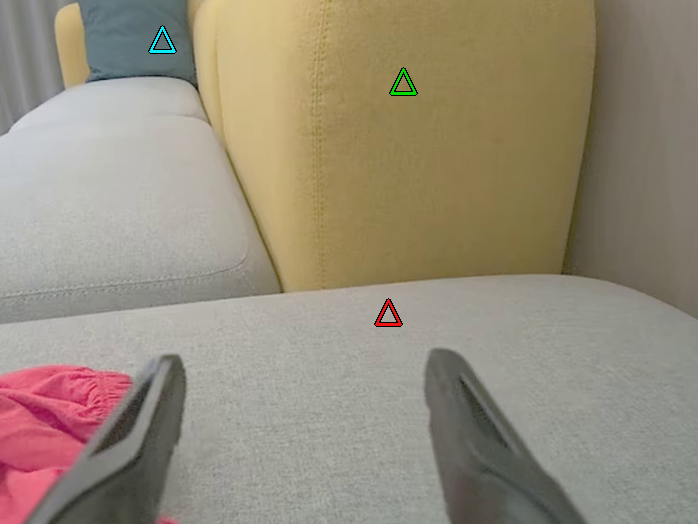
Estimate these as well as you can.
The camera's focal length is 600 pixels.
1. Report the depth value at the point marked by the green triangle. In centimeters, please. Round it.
About 57 centimeters.
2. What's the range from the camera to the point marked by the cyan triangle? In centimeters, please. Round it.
About 261 centimeters.
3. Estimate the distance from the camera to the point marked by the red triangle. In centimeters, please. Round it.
About 46 centimeters.
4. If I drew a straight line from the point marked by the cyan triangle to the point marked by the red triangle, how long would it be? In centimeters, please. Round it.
About 251 centimeters.
